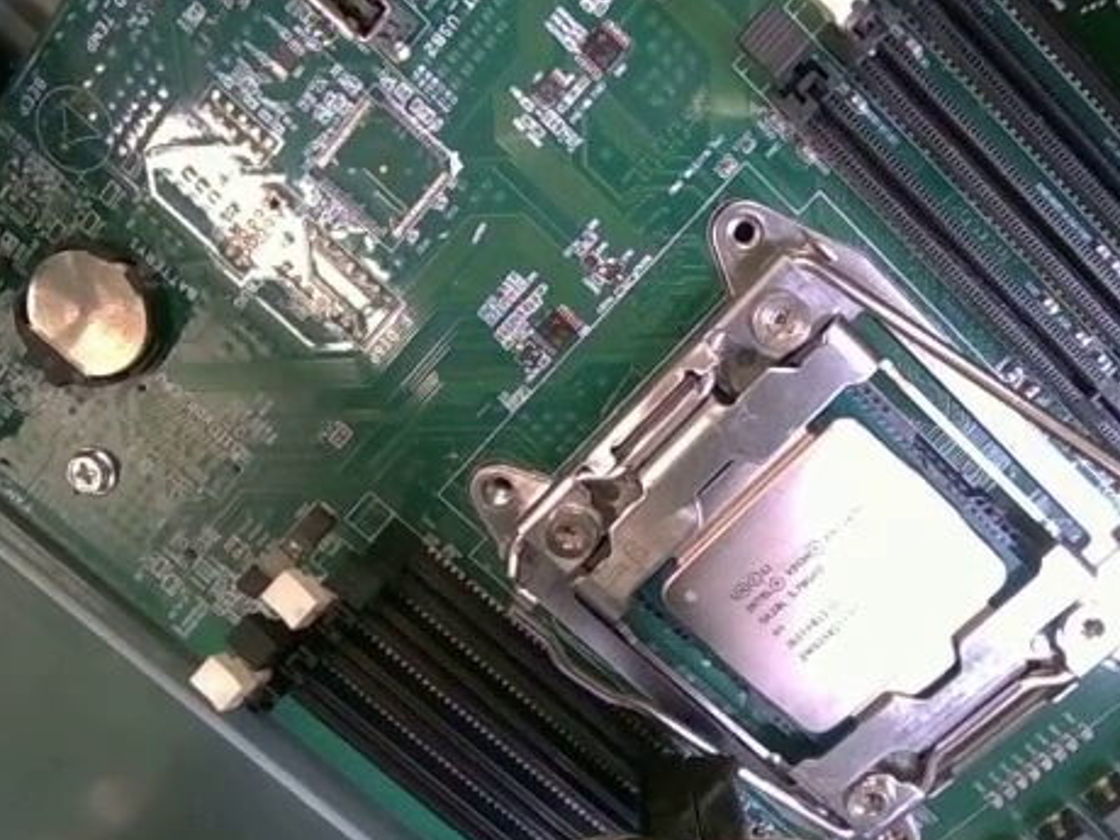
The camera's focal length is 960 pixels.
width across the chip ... 4 centimeters.
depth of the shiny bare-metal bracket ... 15 centimeters.
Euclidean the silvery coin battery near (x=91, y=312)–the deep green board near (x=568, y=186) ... 8 centimeters.
